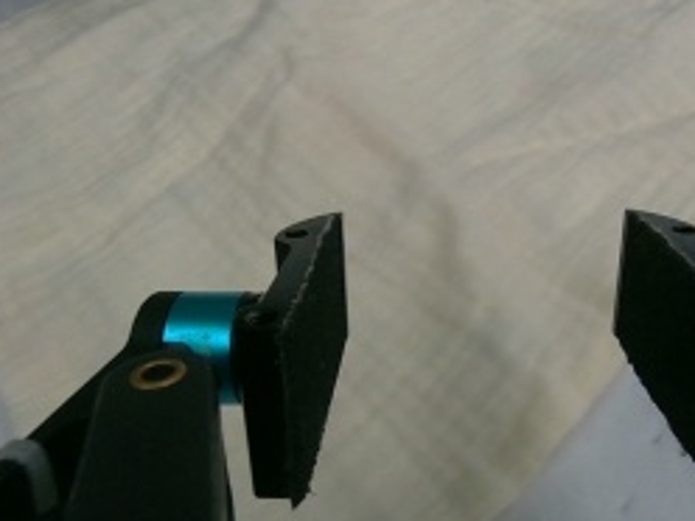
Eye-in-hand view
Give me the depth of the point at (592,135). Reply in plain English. In this image, the depth of the point at (592,135) is roughly 20.2 cm.
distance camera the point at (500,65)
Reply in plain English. The range from the camera to the point at (500,65) is 22.7 cm.
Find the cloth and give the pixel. (360,99)
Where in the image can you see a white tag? The camera can't see the white tag from here.
